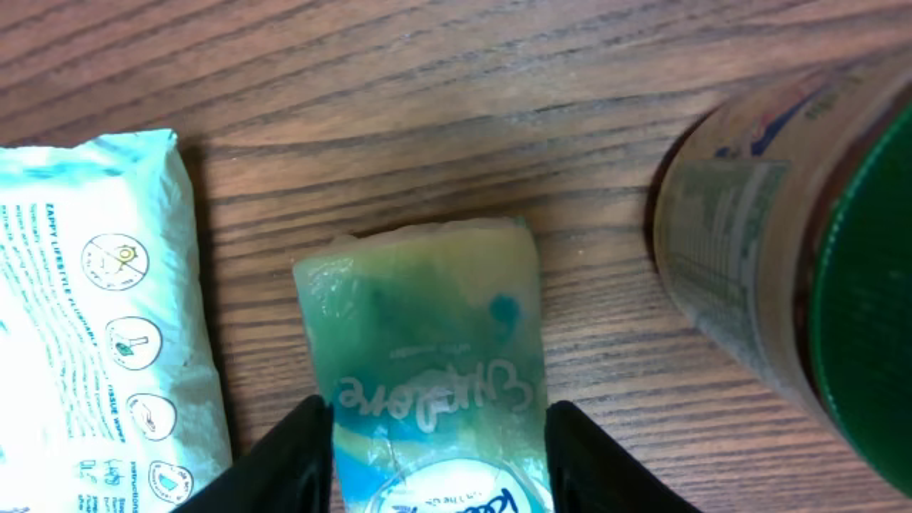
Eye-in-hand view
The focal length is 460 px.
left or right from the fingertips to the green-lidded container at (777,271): right
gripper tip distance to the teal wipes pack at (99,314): 8.2 centimeters
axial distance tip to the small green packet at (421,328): 1.0 centimeters
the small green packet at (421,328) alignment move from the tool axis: left 0.6 centimeters and up 1.7 centimeters
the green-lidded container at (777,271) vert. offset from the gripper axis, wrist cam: up 4.3 centimeters
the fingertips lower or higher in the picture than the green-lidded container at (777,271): lower
